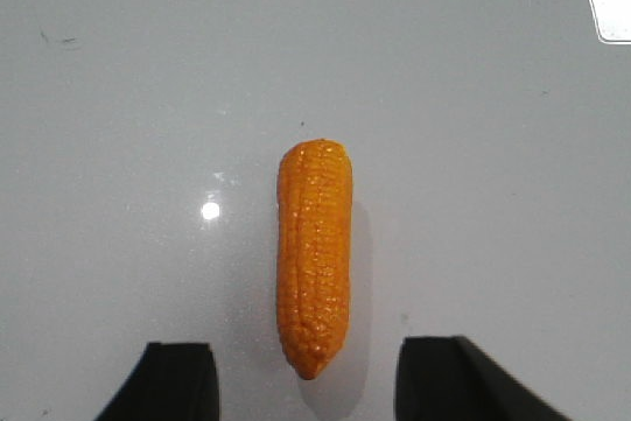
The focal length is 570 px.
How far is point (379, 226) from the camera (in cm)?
34.8
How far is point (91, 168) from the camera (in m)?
0.384
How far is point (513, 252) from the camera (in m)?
0.334
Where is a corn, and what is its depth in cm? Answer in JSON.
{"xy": [315, 175], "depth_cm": 31.7}
